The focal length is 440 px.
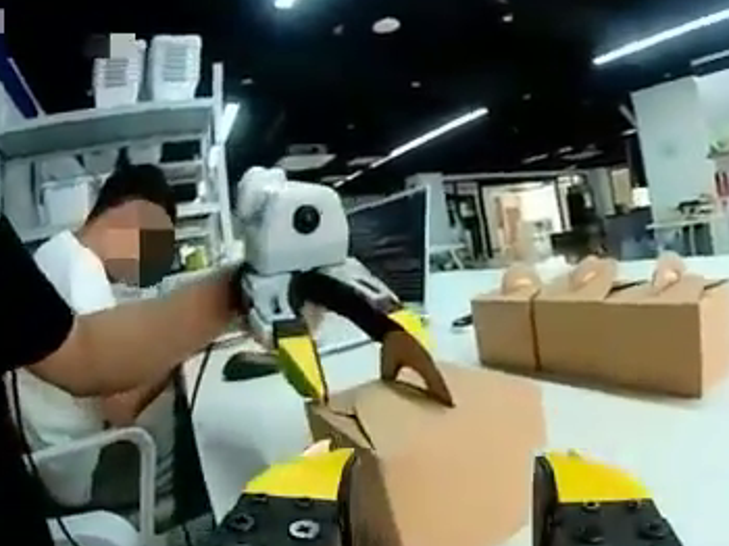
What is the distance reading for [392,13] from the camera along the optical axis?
298.2 centimetres

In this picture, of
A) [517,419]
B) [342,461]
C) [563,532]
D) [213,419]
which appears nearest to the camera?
[563,532]

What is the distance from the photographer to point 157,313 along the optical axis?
40.3 cm

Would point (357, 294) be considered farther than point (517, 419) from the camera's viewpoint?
Yes

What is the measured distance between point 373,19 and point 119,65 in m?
1.995

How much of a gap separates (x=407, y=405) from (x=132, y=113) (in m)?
2.403

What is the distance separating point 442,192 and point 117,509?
518.0 centimetres

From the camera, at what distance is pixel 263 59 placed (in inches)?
137.49

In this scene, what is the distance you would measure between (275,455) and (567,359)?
30.0 centimetres

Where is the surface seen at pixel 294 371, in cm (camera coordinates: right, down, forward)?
(-4.3, 5.9, 25.9)

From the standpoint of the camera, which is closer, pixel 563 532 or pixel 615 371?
pixel 563 532

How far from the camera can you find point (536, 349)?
447mm

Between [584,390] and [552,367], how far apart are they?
0.064 metres

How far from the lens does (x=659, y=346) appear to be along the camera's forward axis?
11.91 inches

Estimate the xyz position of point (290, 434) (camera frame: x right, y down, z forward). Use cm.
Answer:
(-7.8, 15.9, 41.3)

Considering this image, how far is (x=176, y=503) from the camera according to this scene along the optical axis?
2.441 feet

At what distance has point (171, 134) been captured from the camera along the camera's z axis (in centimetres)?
247.9

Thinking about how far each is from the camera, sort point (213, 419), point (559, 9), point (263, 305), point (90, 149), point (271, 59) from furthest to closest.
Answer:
1. point (271, 59)
2. point (559, 9)
3. point (90, 149)
4. point (213, 419)
5. point (263, 305)

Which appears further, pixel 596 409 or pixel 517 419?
pixel 596 409

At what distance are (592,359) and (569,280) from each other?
93mm

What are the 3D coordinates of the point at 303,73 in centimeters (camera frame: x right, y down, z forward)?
(-64.4, -187.0, 386.8)

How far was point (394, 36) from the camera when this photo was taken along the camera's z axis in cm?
334.6

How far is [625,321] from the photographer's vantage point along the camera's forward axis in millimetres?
332
